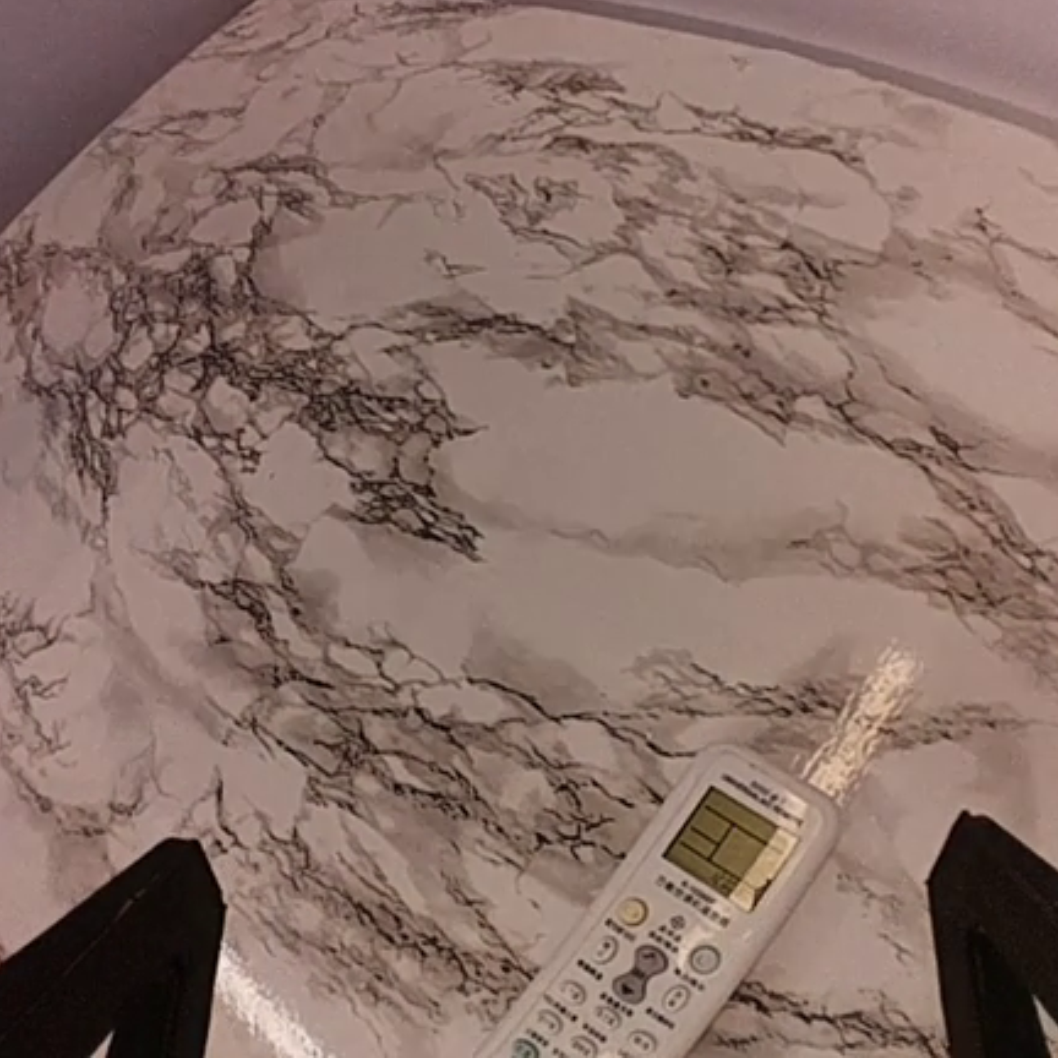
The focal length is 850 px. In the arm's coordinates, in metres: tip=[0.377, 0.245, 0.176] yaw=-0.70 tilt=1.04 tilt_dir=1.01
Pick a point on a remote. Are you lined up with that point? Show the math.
Remote: pixel (731, 855)
Going straight down, the gripper lands at: (693, 910)
Offset right in the picture ~ 0.011 m
Offset up in the picture ~ 0.016 m
Picture right, in the arm's axes = (cos(yaw), sin(yaw)) = (cos(-0.70), sin(-0.70)) = (0.765, -0.644)
Picture up, in the arm's axes = (-sin(yaw), cos(yaw)) = (0.644, 0.765)
Move = offset right * picture right + offset up * picture up = 0.011 * (0.765, -0.644) + 0.016 * (0.644, 0.765) = (0.019, 0.005) m
Target = tip + move = (0.377, 0.245) + (0.019, 0.005) = (0.396, 0.250) m
Distance to move = sqrt(0.019**2 + 0.005**2) = 0.01965 m
Lined up (within 0.02 m)? 0.01965 < 0.02, so yes
